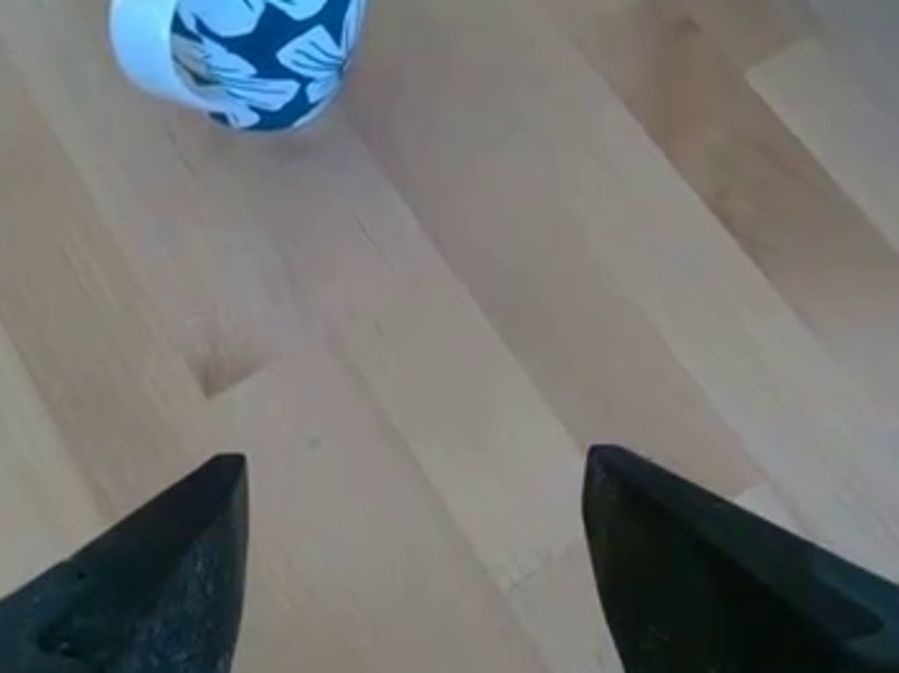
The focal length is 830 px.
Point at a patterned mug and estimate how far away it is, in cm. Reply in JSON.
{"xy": [237, 1], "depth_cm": 21.6}
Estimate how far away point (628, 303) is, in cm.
28.3
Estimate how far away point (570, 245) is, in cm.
29.0
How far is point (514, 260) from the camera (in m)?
0.288
